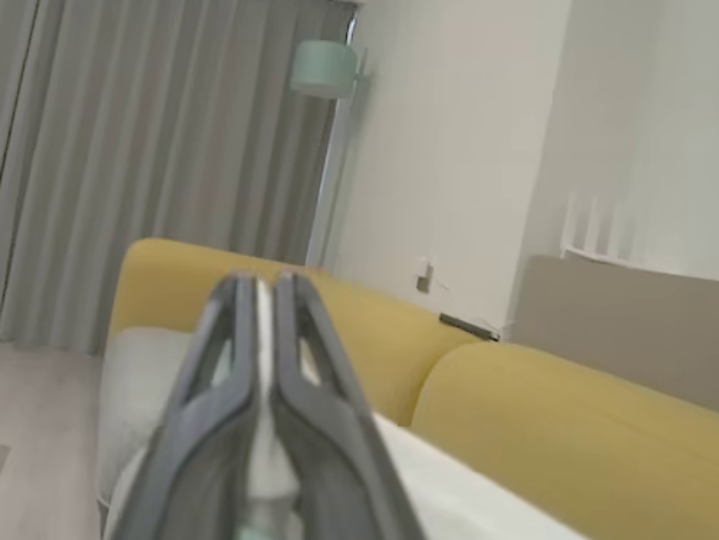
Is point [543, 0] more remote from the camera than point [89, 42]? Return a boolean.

false

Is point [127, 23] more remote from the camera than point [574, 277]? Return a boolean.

true

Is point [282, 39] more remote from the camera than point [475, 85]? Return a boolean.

true

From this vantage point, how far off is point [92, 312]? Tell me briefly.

That's 328 centimeters.

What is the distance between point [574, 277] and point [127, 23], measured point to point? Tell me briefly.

roughly 250 centimeters

